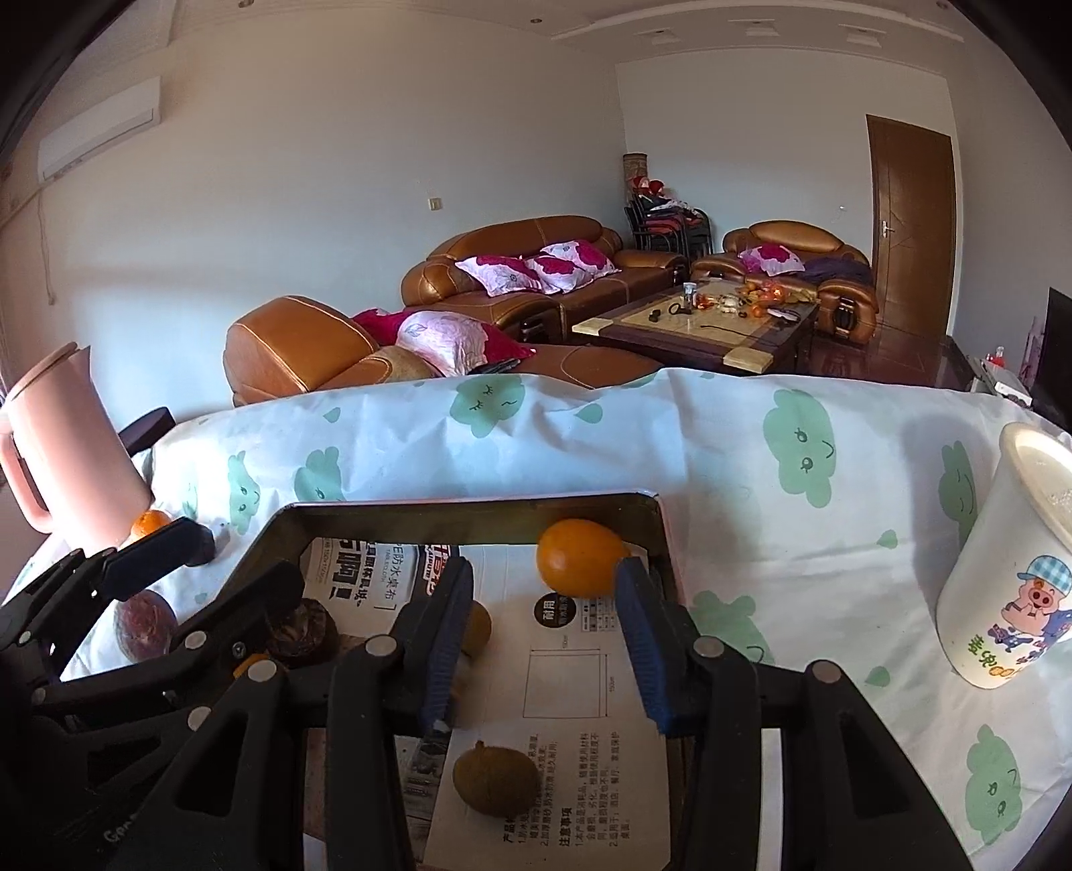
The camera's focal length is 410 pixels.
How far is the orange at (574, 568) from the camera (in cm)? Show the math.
Real span ≈ 3.3 cm
Opposite edges: (563, 594), (594, 522)
Apparent span = √((594 − 563)² + (594 − 522)²) = 78 px
Distance from the camera = focal length × real span / apparent span = 410 × 3.3 / 78 = 17.3 cm
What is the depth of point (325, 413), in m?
0.255
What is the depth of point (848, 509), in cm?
17.1
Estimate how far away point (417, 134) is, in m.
2.021
